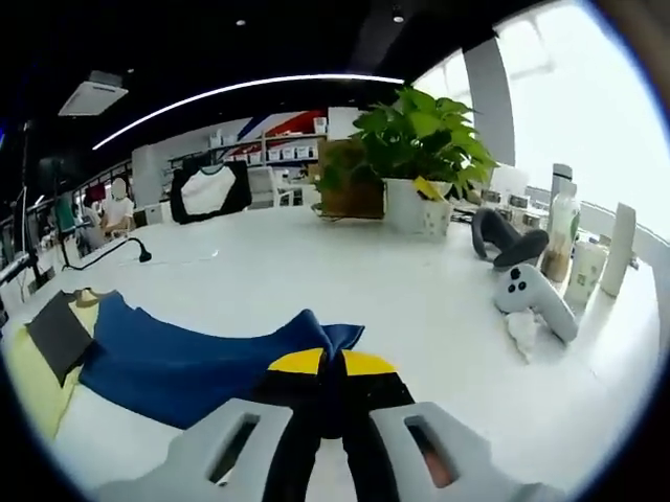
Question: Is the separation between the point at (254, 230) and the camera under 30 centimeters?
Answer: No.

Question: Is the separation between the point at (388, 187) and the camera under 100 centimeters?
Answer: Yes.

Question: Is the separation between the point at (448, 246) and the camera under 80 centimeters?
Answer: Yes.

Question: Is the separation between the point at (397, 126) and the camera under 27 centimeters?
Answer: No.

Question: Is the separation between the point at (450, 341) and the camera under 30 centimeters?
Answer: Yes.

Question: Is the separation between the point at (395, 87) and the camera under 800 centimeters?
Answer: Yes.

